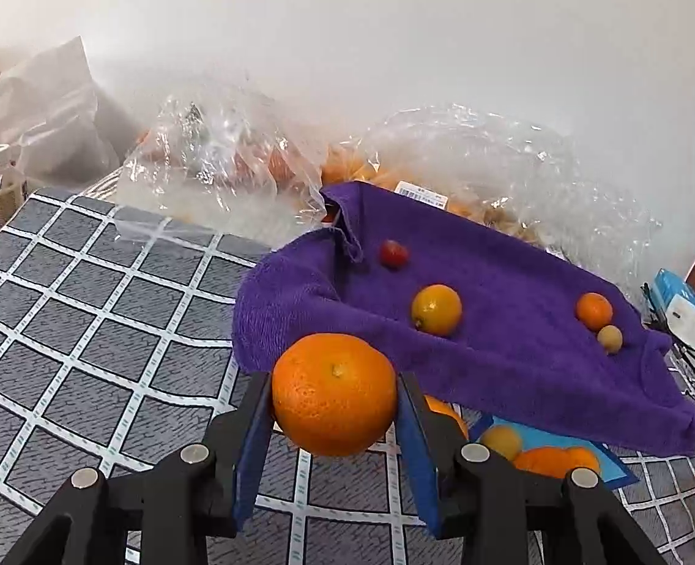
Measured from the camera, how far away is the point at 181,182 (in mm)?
276

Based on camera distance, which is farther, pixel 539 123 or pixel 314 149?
pixel 539 123

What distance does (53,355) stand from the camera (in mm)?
146

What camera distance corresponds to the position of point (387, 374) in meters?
0.109

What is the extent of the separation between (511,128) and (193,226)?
1.122 ft

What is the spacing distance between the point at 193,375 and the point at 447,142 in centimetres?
37.6

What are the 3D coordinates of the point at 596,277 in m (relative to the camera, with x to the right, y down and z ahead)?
(0.278, -0.006, 0.354)

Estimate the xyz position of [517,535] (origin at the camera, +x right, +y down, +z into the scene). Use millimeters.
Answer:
(31, 45, 51)

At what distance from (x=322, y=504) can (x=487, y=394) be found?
110mm

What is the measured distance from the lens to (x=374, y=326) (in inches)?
7.17

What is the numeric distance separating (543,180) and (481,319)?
27.1cm

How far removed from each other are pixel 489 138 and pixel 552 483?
1.312 feet

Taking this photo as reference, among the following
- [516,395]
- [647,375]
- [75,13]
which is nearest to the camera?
[516,395]

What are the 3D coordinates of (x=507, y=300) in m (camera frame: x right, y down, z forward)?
(0.142, 0.016, 0.313)

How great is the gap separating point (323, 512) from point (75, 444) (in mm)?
109

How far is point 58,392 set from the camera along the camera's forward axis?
13.3 cm

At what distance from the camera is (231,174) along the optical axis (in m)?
0.296

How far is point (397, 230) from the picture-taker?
347 millimetres

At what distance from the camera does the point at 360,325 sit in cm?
18.0

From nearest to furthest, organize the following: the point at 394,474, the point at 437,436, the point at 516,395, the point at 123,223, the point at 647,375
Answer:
the point at 437,436 < the point at 394,474 < the point at 516,395 < the point at 123,223 < the point at 647,375

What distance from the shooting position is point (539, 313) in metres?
0.312

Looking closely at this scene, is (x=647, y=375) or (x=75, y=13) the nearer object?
(x=647, y=375)

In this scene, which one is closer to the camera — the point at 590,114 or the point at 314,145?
the point at 314,145
